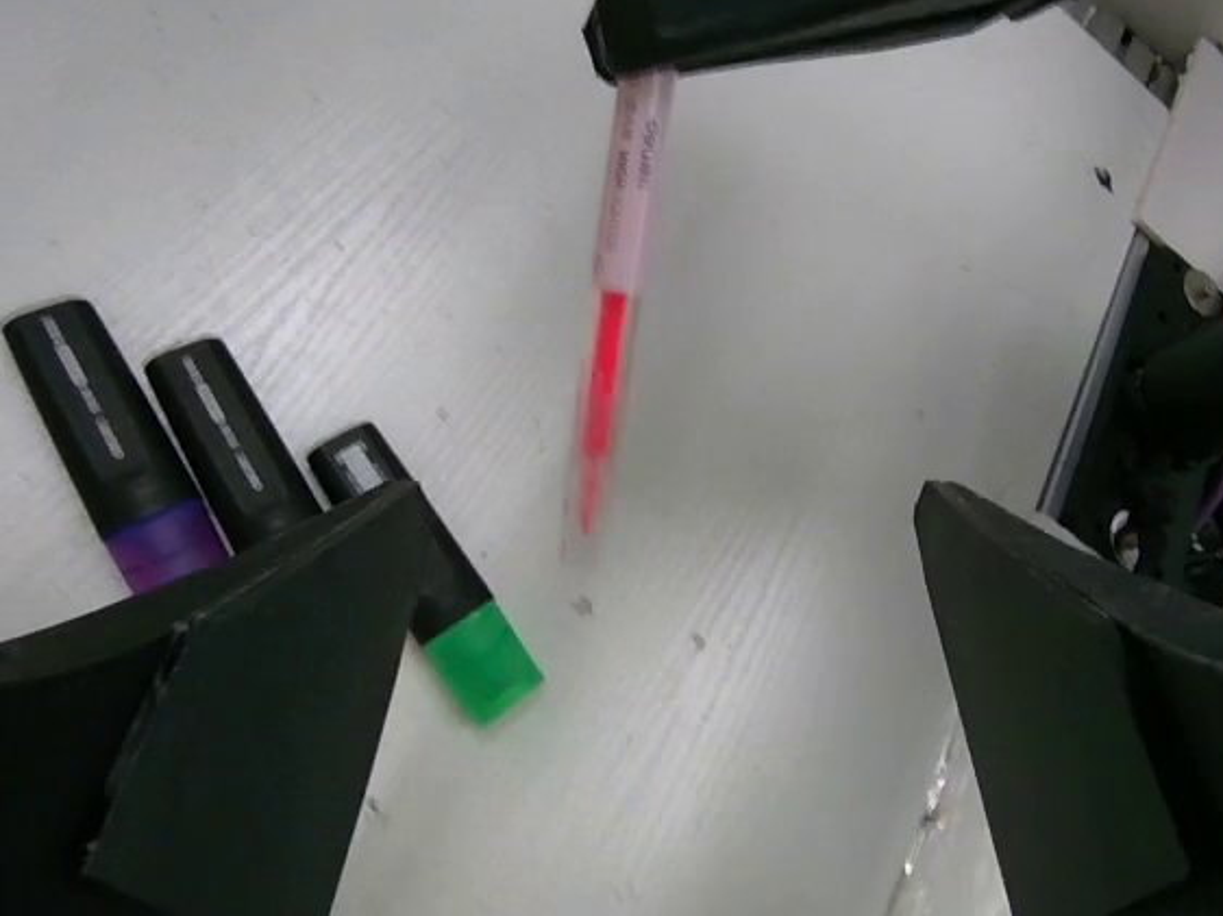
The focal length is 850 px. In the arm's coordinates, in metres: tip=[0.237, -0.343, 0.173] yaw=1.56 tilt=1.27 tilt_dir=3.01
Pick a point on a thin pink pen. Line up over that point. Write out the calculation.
Thin pink pen: at (645, 94)
Spot straight below the gripper: (503, 608)
Gap right in the picture ≈ -0.011 m (measured parallel to the ground, though from here the point appears right of the landing spot)
Gap up in the picture ≈ 0.072 m
Picture right, in the arm's axes = (cos(yaw), sin(yaw)) = (cos(1.56), sin(1.56)) = (0.011, 1.000)
Picture up, in the arm's axes = (-sin(yaw), cos(yaw)) = (-1.000, 0.011)
Move = gap right × picture right + gap up × picture up = -0.011 × (0.011, 1.000) + 0.072 × (-1.000, 0.011) = (-0.072, -0.010) m
Target = tip + move = (0.237, -0.343) + (-0.072, -0.010) = (0.165, -0.353) m
Length of the move = √((-0.072)² + (-0.010)²) = 0.073 m
Lined up already (within 0.02 m)? 0.073 ≥ 0.02, so no
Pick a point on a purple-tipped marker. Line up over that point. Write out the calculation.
Purple-tipped marker: at (133, 481)
Spot straight below the gripper: (503, 608)
Gap right in the picture ≈ -0.112 m
Gap up in the picture ≈ 0.029 m
Picture right, in the arm's axes = (cos(yaw), sin(yaw)) = (cos(1.56), sin(1.56)) = (0.011, 1.000)
Picture up, in the arm's axes = (-sin(yaw), cos(yaw)) = (-1.000, 0.011)
Move = gap right × picture right + gap up × picture up = -0.112 × (0.011, 1.000) + 0.029 × (-1.000, 0.011) = (-0.030, -0.112) m
Target = tip + move = (0.237, -0.343) + (-0.030, -0.112) = (0.207, -0.455) m
Length of the move = √((-0.030)² + (-0.112)²) = 0.116 m
Lined up already (within 0.02 m)? 0.116 ≥ 0.02, so no
